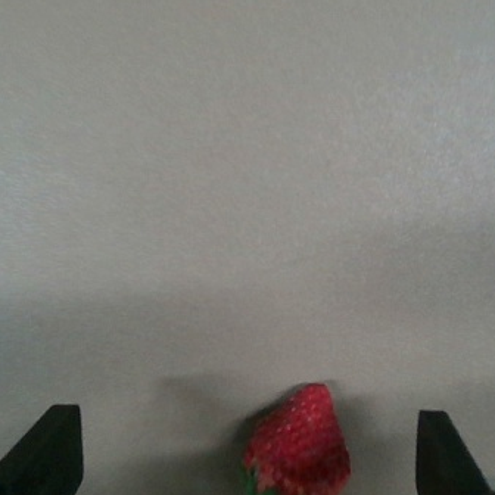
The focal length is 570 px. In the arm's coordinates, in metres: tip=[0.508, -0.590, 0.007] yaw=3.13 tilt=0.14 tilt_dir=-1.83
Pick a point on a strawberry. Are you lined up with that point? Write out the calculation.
Strawberry: pixel (296, 453)
Where the gripper would land: (250, 443)
Offset right in the picture ≈ 0.013 m
Offset up in the picture ≈ -0.001 m
Picture right, in the arm's axes = (cos(yaw), sin(yaw)) = (cos(3.13), sin(3.13)) = (-1.000, 0.012)
Picture up, in the arm's axes = (-sin(yaw), cos(yaw)) = (-0.012, -1.000)
Move = offset right × picture right + offset up × picture up = 0.013 × (-1.000, 0.012) + (-0.001) × (-0.012, -1.000) = (-0.013, 0.001) m
Target = tip + move = (0.508, -0.590) + (-0.013, 0.001) = (0.495, -0.589) m
Distance to move = √((-0.013)² + 0.001²) = 0.013 m
Lined up (within 0.02 m)? 0.013 < 0.02, so yes
